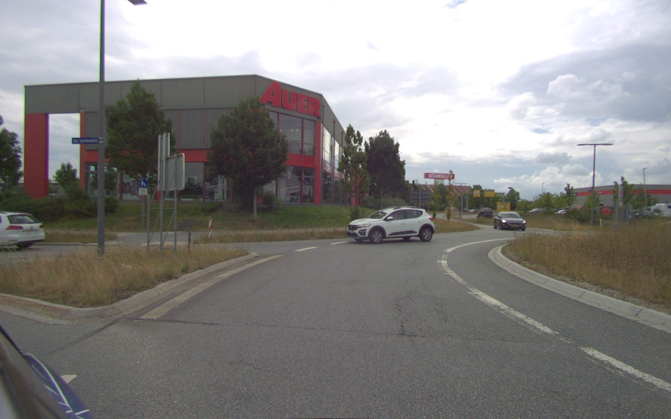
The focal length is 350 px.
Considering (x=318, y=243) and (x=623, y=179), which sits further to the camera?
(x=623, y=179)

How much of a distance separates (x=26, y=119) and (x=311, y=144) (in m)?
27.4

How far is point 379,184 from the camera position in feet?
106

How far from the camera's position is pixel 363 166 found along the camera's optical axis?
19945 mm

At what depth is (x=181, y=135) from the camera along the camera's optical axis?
30.5 m

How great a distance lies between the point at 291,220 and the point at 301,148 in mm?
11612

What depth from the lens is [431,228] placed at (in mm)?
15773

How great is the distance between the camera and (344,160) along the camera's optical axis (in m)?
20.6

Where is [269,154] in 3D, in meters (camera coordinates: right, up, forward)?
(-3.69, 3.23, 21.37)

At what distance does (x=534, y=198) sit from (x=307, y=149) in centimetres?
5737

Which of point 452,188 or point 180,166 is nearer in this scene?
point 180,166

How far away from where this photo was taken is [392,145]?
31582 millimetres

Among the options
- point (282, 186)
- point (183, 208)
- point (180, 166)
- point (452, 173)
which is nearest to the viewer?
point (180, 166)

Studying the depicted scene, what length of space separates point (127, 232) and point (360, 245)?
51.7 feet

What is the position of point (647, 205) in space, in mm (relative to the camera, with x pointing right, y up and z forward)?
(51037, 485, 56166)

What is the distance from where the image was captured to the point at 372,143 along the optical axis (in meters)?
32.2

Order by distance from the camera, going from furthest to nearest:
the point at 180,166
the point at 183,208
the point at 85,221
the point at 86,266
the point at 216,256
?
the point at 183,208, the point at 85,221, the point at 216,256, the point at 180,166, the point at 86,266

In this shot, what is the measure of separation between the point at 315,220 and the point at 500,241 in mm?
13391

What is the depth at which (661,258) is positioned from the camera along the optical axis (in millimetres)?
7249

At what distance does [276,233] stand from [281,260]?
8059 millimetres

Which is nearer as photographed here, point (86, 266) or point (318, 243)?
point (86, 266)

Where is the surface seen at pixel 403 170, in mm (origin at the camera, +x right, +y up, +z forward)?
(6748, 3338, 32096)

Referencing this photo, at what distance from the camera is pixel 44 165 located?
33.1 meters
